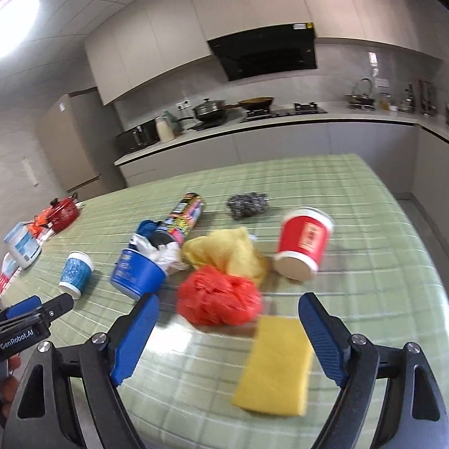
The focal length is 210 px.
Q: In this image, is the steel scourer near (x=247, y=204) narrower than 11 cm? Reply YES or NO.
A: YES
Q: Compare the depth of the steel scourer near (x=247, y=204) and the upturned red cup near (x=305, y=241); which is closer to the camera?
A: The upturned red cup, by the look of it.
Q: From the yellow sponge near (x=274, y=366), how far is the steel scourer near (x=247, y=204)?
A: It's about 28 cm.
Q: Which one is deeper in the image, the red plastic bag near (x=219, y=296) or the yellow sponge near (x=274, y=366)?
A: I think the red plastic bag.
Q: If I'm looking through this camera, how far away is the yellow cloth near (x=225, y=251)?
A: 28 cm.
